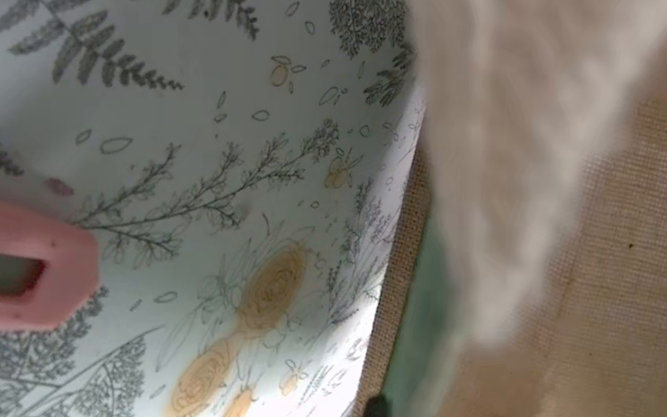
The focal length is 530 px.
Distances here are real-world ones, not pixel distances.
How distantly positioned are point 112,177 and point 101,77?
0.089ft

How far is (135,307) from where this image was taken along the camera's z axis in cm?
17.8

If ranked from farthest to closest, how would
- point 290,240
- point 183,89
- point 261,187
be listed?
point 290,240 → point 261,187 → point 183,89

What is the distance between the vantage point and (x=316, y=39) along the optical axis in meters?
0.188

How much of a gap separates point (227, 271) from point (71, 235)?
0.070m

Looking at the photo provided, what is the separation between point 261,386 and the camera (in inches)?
10.57

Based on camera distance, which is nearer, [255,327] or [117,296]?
[117,296]

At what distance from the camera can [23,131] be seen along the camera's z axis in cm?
12.4

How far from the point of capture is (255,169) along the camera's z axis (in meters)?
0.194

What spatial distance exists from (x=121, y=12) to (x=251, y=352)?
156 millimetres

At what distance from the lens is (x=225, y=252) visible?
0.202m

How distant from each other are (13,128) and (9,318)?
4.4 centimetres

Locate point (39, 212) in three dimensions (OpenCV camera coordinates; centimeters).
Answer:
(-6.9, -0.1, 13.7)

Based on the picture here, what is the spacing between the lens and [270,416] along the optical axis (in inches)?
11.43

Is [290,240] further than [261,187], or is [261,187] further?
[290,240]

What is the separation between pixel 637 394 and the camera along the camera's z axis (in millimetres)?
213

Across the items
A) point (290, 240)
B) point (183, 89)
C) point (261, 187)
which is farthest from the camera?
point (290, 240)

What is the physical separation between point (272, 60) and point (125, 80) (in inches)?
2.07

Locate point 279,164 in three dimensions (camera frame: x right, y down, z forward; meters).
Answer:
(-0.019, -0.017, 0.204)

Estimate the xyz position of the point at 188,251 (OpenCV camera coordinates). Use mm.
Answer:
(-46, 11, 186)

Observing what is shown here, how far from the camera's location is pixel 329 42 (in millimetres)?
195
